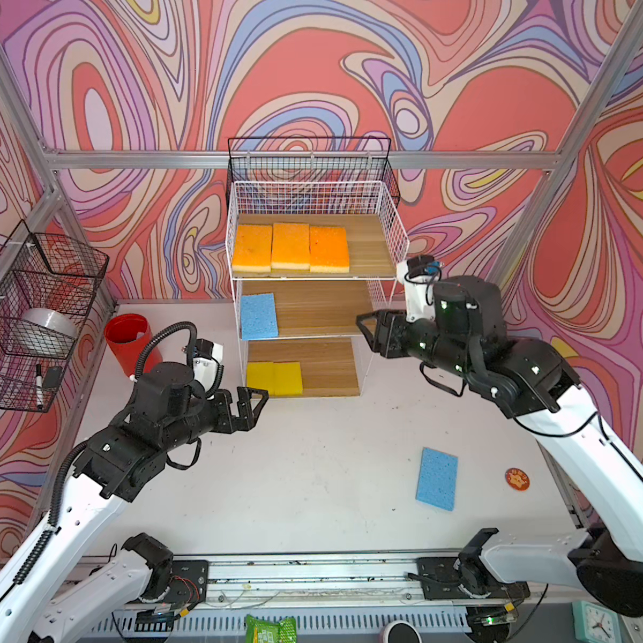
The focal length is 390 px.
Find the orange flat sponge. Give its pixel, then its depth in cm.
(252, 251), 70.7 cm
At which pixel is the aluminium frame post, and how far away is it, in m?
(637, 25), 0.733 m
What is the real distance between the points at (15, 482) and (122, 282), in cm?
62.7
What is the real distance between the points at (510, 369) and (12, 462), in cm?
91.6
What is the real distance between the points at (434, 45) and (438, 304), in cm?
65.0
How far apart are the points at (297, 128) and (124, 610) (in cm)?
104.9
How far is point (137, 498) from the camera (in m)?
0.49
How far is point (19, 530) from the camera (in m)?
0.82
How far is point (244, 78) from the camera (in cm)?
82.9
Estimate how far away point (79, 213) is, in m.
1.03
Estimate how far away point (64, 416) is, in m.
1.01
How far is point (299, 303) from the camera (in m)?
0.88
